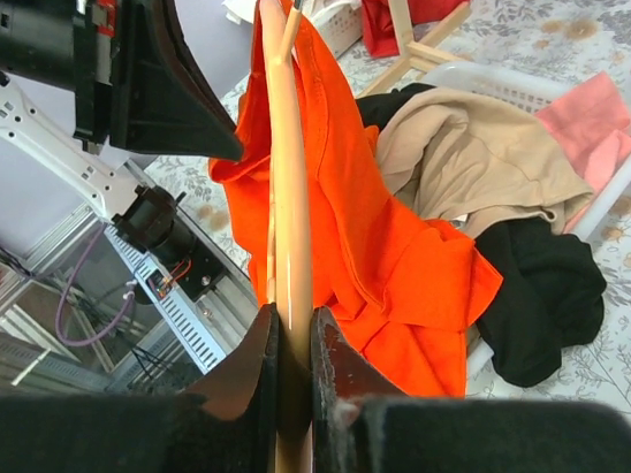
[INFO] the tan garment located at (468,159) depth value (millimetres): 469
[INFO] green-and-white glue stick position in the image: No green-and-white glue stick visible
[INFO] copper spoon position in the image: No copper spoon visible
[INFO] straight-line distance point (461,222) to the white plastic basket located at (525,84) (millimetres): 210
[INFO] distance the black garment located at (542,285) to point (310,393) (millimetres): 362
